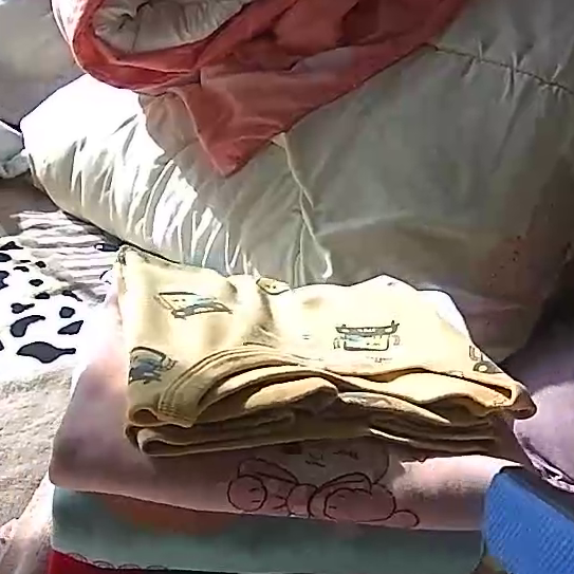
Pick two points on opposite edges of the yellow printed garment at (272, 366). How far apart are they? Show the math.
True span ≈ 17.8 cm
Edges: (123, 349), (528, 396)
Span in the image = √((528 − 123)² + (396 − 349)²) = 408 px
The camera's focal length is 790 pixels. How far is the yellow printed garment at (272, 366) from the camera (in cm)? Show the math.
Distance = focal length × true span ÷ span in the image = 790 × 17.8 ÷ 408 = 34.5 cm
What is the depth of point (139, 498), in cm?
30.3
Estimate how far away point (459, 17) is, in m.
0.712
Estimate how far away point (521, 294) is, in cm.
66.4
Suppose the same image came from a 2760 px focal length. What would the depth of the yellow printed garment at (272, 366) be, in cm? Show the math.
Distance = focal length × true span ÷ span in the image = 2760 × 17.8 ÷ 408 = 120.4 cm
